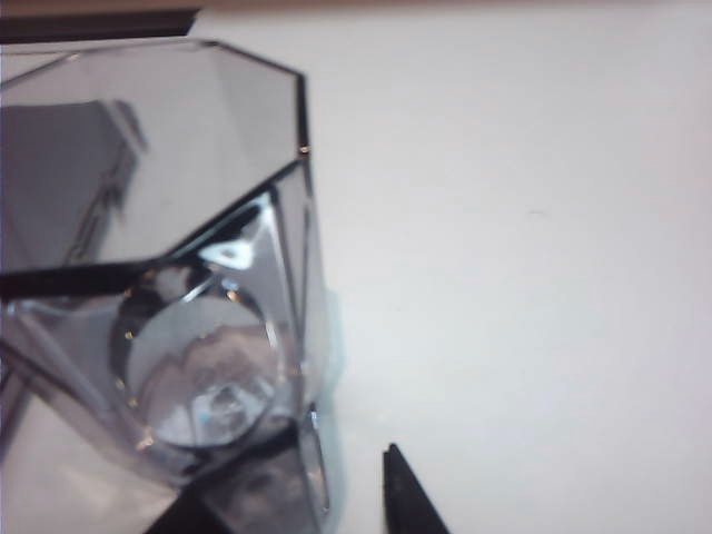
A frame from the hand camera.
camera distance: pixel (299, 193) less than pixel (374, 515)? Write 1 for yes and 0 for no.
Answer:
0
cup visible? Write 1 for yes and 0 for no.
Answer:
1
